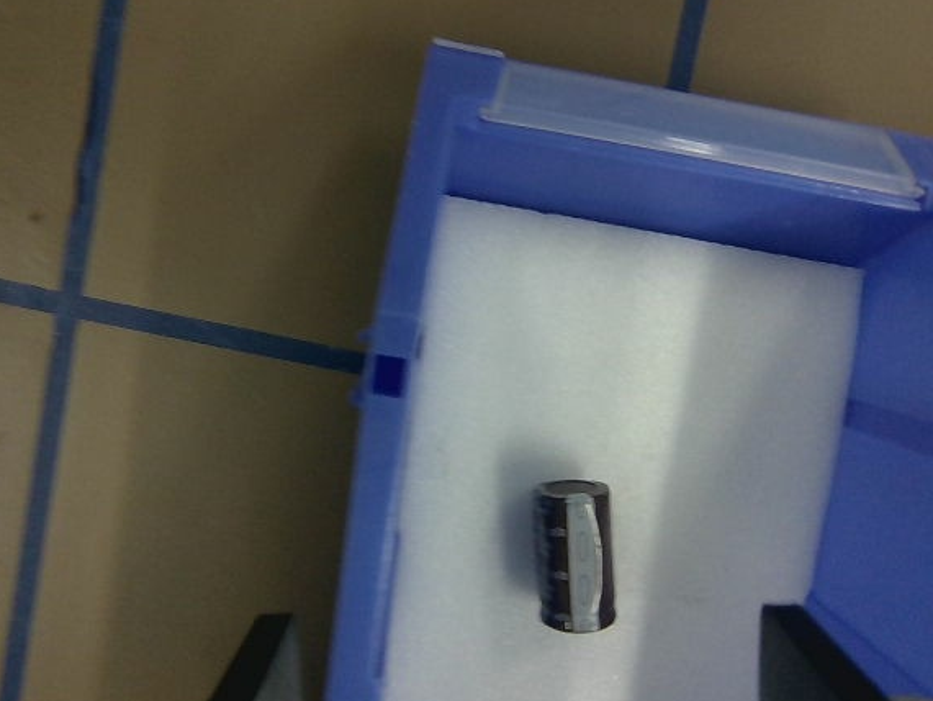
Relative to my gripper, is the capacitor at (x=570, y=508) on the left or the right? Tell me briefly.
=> Relative to my fingers, the capacitor at (x=570, y=508) is on my right.
